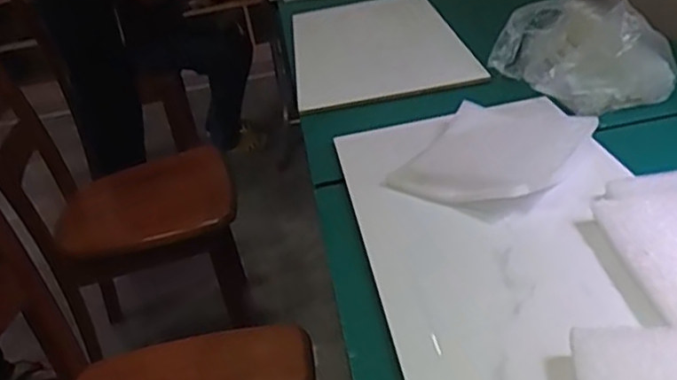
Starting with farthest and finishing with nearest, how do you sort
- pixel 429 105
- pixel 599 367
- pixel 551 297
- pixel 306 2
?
pixel 306 2
pixel 429 105
pixel 551 297
pixel 599 367

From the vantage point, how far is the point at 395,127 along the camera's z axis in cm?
94.9

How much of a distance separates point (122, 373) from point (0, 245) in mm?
285

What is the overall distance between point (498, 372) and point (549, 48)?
63.0 cm

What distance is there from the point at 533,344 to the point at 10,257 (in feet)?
2.896

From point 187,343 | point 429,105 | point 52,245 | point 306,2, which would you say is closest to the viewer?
point 429,105

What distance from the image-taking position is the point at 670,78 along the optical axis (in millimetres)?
871

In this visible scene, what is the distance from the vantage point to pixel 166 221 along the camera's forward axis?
1.578 meters

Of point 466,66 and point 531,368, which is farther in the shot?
point 466,66

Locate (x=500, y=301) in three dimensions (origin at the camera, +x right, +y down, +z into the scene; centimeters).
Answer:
(14.1, 9.7, 59.6)

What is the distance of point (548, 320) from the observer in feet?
1.861

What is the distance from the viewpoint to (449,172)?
772 mm

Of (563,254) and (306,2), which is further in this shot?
(306,2)

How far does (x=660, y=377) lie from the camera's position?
1.519 feet

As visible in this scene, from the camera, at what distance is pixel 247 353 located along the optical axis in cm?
108.9

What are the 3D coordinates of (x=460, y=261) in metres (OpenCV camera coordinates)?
(0.115, 0.068, 0.646)

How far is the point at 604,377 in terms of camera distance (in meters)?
0.479

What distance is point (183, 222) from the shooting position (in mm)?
1561

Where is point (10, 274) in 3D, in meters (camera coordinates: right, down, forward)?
(-0.526, 0.135, 1.079)

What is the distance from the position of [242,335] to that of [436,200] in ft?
1.759

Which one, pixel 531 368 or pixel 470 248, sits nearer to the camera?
pixel 531 368

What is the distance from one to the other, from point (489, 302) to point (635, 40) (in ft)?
1.462

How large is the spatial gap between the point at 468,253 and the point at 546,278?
75 millimetres
